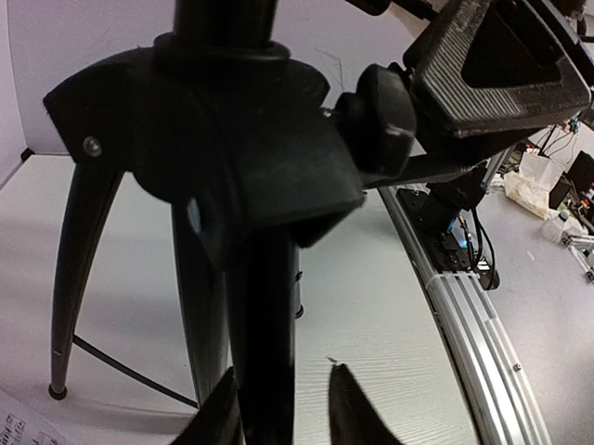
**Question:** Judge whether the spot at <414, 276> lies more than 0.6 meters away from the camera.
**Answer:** No.

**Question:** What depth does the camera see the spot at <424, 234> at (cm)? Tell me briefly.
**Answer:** In camera coordinates, the spot at <424, 234> has a depth of 48.9 centimeters.

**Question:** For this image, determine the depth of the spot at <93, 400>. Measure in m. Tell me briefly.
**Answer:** The distance between the lens and the spot at <93, 400> is 0.229 meters.

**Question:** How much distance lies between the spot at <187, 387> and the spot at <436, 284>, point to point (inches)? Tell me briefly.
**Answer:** distance from the spot at <187, 387> to the spot at <436, 284> is roughly 14.1 inches

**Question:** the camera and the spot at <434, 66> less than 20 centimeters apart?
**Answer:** Yes.

